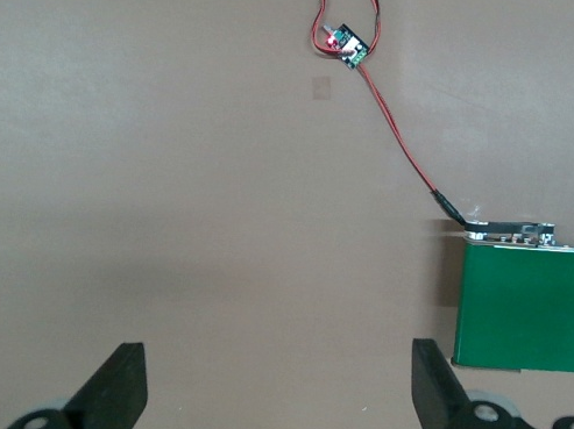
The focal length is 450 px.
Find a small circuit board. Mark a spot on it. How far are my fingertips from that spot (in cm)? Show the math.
Where the fingertips would meet: pixel (281, 350), depth ≈ 16.4 cm
Small circuit board: pixel (354, 50), depth ≈ 57.5 cm
Ahead = object depth - fingertip depth = 57.5 - 16.4 = 41.1 cm
Right of the fingertips ≈ 6.7 cm
Down from the fingertips ≈ -22.8 cm
Distance = √(ahead² + right² + down²) = √(41.1² + 6.7² + (-22.8)²) = 47.5 cm
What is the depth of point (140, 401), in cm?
14.7
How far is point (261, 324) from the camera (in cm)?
60.5
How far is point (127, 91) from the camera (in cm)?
58.2
